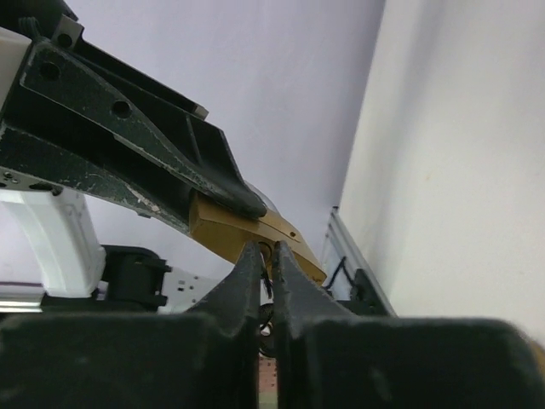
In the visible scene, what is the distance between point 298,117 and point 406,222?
13.11 inches

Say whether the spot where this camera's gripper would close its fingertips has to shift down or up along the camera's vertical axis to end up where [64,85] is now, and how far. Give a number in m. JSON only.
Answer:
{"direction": "up", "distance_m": 0.070}

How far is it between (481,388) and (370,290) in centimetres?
60.4

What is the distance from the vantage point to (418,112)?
0.512 metres

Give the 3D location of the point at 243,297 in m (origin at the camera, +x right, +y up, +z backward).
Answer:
(-0.007, -0.022, -0.087)

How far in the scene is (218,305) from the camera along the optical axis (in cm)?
8.2

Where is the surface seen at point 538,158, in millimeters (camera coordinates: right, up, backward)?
(228, 39, -313)

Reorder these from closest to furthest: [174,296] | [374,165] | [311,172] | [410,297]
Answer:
[174,296], [410,297], [374,165], [311,172]

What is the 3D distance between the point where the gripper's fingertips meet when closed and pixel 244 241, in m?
0.017

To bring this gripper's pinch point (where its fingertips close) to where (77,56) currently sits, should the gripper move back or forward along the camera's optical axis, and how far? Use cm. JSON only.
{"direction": "forward", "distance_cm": 2.1}

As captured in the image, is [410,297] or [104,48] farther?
[104,48]

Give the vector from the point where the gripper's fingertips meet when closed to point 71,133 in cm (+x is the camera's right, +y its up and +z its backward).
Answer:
(-9.6, 5.2, -3.0)

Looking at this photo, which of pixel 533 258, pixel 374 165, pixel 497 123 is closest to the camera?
pixel 533 258

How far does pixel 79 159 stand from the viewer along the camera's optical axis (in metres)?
0.172

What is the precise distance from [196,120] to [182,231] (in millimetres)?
71

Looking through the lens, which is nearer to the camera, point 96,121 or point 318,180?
point 96,121

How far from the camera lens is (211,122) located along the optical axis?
0.732 meters

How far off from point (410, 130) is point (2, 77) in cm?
48.8

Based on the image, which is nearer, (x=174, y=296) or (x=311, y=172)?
(x=174, y=296)

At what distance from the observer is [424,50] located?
506mm

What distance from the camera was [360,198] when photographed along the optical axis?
2.288 ft

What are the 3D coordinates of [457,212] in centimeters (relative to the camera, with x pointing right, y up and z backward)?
(21.0, -0.9, -41.5)

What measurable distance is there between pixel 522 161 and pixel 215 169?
293 millimetres

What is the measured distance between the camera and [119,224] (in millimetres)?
797

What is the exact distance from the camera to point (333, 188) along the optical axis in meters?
0.832

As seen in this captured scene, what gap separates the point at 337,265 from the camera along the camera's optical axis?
2.521ft

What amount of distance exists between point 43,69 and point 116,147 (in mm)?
45
